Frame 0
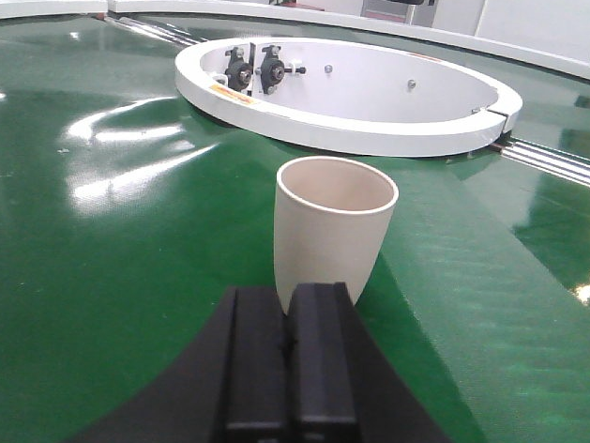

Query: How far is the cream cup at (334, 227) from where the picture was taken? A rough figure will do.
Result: approximately 264 mm
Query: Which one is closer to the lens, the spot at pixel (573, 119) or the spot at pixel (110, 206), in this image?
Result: the spot at pixel (110, 206)
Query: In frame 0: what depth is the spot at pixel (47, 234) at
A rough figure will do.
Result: approximately 372 mm
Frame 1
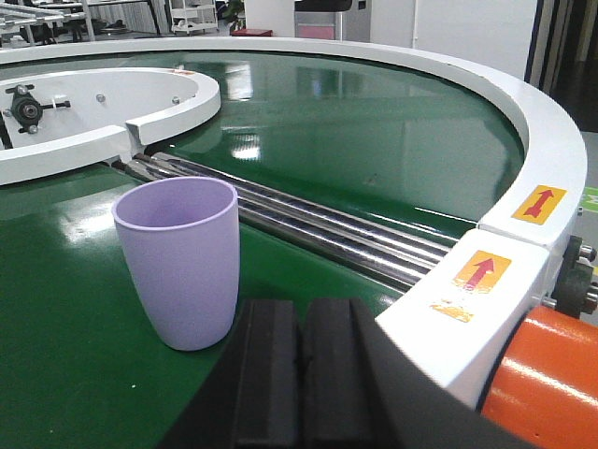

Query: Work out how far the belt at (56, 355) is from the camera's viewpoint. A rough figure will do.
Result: approximately 316 mm
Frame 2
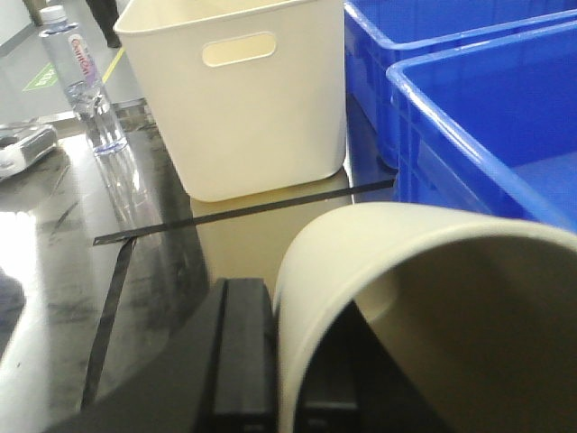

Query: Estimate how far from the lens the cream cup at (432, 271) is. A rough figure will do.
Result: approximately 153 mm
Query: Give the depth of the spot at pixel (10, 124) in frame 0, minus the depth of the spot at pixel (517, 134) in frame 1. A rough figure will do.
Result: -133 mm
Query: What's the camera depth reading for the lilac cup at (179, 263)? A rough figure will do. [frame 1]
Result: approximately 270 mm
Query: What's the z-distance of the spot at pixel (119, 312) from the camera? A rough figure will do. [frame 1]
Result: approximately 355 mm
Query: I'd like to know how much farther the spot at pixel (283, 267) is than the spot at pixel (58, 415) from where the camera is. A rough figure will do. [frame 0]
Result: approximately 60 mm
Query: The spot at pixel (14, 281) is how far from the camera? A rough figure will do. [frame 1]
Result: approximately 397 mm
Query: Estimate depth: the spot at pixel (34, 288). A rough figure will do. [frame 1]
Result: approximately 386 mm
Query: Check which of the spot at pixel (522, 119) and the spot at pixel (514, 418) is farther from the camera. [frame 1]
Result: the spot at pixel (522, 119)
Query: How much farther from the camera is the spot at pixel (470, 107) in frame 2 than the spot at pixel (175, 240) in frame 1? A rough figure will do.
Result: 206 mm
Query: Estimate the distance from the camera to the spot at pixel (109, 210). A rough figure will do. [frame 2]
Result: approximately 629 mm
